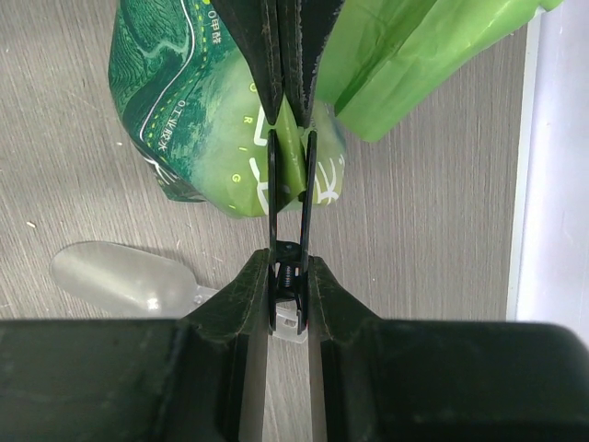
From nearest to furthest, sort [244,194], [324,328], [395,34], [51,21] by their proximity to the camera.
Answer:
[324,328]
[395,34]
[244,194]
[51,21]

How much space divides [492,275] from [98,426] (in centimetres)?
49.6

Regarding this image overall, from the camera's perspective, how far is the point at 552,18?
38.4 centimetres

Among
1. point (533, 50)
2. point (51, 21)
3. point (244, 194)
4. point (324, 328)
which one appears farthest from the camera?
point (533, 50)

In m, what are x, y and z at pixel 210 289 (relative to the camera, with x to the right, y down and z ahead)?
(-0.079, 0.064, 0.332)

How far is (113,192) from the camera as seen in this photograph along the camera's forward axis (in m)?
0.294

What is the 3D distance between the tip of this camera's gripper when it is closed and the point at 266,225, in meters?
0.193

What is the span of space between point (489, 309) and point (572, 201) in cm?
16.1

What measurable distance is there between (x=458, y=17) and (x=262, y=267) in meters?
0.114

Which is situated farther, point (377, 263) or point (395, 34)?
point (377, 263)

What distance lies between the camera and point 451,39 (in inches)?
5.28

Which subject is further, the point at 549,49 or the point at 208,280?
the point at 549,49

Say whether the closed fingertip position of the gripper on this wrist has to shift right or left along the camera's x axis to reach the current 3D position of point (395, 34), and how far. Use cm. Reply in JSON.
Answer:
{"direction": "right", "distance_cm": 4.1}

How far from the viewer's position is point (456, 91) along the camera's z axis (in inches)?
14.46

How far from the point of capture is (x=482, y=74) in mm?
371

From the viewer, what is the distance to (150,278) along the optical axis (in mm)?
300

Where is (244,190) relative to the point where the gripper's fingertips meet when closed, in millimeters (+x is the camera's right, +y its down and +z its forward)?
(-21, -32, 16)

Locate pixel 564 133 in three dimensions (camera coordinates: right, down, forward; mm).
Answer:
(300, -97, 398)

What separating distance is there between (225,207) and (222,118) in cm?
4.2

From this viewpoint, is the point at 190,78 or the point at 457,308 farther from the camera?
the point at 457,308

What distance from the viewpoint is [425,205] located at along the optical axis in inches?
15.35

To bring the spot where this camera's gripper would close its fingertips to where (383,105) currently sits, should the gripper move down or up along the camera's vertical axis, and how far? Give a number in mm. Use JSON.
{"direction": "up", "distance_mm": 66}

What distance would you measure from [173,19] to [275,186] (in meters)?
0.108

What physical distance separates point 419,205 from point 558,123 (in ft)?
0.622

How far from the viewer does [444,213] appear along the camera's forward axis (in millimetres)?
400

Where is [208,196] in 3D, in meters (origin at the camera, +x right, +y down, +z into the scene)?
(-0.043, -0.012, 0.177)

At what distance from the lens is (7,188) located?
271mm
